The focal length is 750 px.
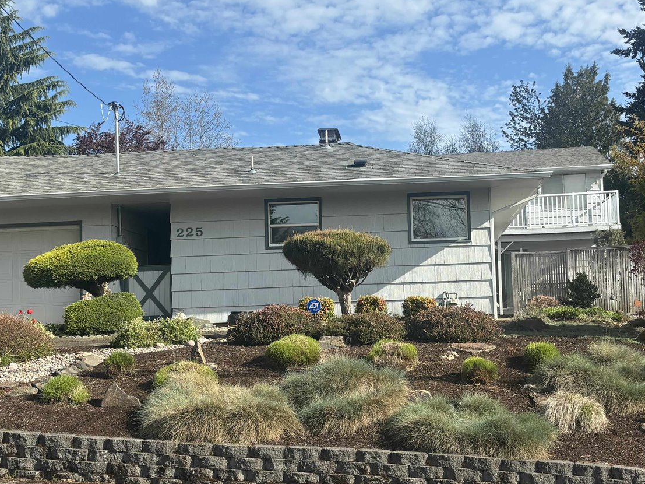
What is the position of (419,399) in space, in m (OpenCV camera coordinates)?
(1.00, 1.61, 7.65)

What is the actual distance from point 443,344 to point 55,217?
9.61 meters

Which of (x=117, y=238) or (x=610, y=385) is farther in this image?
(x=117, y=238)

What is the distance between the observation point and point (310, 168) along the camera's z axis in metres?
15.8

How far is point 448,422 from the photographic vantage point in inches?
263

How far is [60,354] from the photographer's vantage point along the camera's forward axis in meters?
10.7

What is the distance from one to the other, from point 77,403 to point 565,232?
19.4 metres

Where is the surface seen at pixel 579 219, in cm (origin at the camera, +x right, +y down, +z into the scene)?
(849, -74, 2444)

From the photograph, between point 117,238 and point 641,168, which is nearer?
point 641,168

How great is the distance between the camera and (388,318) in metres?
10.5

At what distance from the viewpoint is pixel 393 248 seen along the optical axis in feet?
49.4

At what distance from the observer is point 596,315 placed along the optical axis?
13476 mm

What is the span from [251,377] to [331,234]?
11.0 ft

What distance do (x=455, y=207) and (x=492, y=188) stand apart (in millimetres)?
852

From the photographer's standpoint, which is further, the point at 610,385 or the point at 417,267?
the point at 417,267

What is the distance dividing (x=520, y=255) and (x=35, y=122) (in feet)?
86.0

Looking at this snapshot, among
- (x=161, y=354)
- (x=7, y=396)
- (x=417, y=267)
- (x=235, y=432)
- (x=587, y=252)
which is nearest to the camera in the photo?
(x=235, y=432)

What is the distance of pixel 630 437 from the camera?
6879 mm

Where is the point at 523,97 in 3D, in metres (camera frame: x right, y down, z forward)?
(13.07, -9.35, 48.57)

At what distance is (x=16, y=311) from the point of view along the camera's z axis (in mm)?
16164

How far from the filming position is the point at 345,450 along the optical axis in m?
6.41

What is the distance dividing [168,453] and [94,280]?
22.8 ft

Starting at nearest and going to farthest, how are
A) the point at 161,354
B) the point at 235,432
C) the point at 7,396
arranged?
the point at 235,432, the point at 7,396, the point at 161,354
